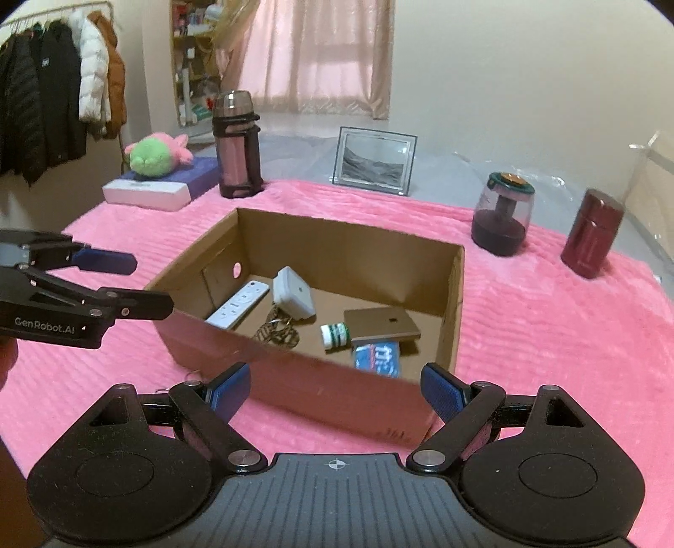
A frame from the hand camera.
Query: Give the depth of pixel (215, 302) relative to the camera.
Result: 455 mm
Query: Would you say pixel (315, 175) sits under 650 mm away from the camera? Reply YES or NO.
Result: NO
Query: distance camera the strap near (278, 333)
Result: 429 mm
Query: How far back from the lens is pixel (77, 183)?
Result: 1208 mm
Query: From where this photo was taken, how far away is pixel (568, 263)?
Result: 579 mm
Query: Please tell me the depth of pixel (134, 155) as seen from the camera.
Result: 732 mm
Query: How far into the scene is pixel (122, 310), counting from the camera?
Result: 151 mm
